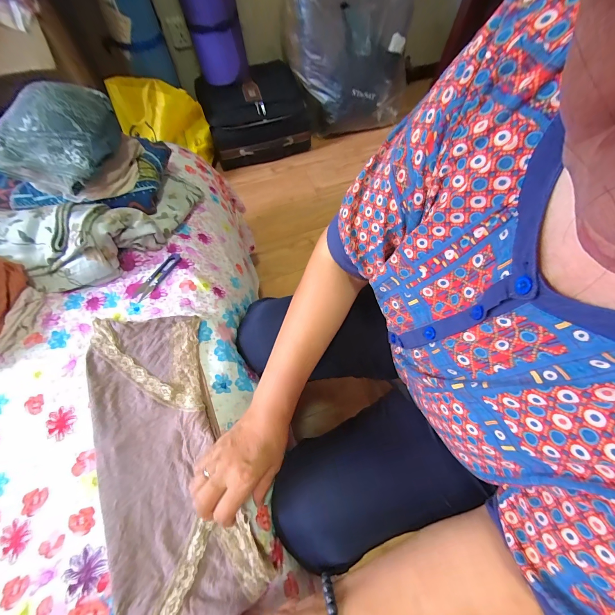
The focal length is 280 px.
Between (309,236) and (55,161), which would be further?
(309,236)

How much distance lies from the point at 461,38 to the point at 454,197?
129.7 cm

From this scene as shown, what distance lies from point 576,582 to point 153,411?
0.448 m

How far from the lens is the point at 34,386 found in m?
0.391

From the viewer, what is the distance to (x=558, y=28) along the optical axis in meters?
0.169

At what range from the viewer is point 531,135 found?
18.1cm

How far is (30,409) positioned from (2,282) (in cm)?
19.2

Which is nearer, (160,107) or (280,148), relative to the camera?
(160,107)

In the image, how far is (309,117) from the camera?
1269 mm

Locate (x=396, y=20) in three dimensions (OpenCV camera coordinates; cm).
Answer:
(35.1, -112.4, 109.8)

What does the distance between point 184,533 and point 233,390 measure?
17.4cm

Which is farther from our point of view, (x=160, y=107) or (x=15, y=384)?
(x=160, y=107)

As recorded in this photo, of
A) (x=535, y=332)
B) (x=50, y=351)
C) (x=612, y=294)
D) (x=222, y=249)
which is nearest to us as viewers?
(x=612, y=294)

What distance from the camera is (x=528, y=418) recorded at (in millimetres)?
205

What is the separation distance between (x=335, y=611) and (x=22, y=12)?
145.9 centimetres

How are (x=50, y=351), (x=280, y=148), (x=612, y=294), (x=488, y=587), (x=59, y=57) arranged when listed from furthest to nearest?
(x=280, y=148), (x=59, y=57), (x=50, y=351), (x=488, y=587), (x=612, y=294)

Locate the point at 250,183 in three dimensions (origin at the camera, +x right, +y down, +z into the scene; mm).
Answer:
(-258, -559, 1265)

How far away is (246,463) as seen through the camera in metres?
0.311

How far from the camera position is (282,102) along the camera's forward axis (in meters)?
1.184

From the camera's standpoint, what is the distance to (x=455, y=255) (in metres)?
0.243

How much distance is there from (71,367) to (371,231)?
1.498 feet

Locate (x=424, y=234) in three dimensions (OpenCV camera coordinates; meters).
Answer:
(0.107, -0.066, 0.255)

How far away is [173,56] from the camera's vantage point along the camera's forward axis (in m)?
1.214
